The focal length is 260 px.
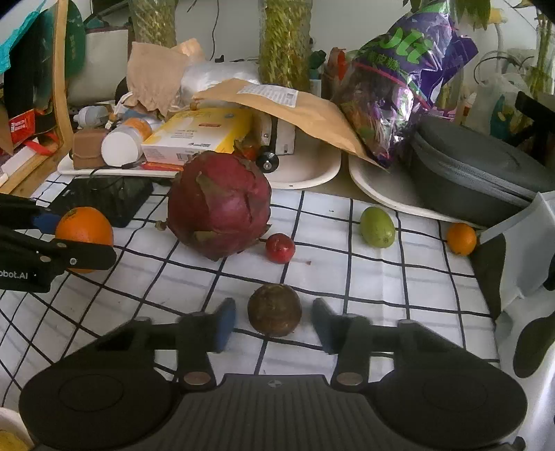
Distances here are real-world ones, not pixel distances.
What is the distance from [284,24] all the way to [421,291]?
1.132ft

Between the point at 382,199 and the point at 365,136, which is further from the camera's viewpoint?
the point at 365,136

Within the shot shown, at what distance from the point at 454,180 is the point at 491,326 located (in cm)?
12.2

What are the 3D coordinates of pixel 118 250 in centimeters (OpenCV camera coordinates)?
(-13.7, 0.8, 20.0)

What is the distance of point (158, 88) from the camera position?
0.276m

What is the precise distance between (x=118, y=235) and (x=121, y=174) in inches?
3.69

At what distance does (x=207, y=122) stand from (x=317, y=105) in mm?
130

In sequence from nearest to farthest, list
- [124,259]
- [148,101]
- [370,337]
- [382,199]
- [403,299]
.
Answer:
1. [370,337]
2. [403,299]
3. [124,259]
4. [382,199]
5. [148,101]

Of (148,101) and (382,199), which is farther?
(148,101)

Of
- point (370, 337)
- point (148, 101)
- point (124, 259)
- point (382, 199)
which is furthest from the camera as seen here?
point (148, 101)

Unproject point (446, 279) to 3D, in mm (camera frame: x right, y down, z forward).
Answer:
(139, 30, 176)

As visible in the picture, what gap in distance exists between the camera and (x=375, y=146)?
0.237 m

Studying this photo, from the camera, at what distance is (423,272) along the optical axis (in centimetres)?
18.2

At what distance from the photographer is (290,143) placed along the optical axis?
0.282m

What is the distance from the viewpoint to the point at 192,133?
27.0 cm

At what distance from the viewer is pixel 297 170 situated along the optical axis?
26.4 cm

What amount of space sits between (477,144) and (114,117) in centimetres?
41.1

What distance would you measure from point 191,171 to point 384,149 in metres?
0.188

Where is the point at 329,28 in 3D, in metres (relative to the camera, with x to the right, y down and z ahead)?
(0.167, -0.652, 0.583)

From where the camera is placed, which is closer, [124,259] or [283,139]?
[124,259]

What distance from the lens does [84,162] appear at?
0.268 meters

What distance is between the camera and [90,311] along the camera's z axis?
0.158 meters

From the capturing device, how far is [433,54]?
17.7cm
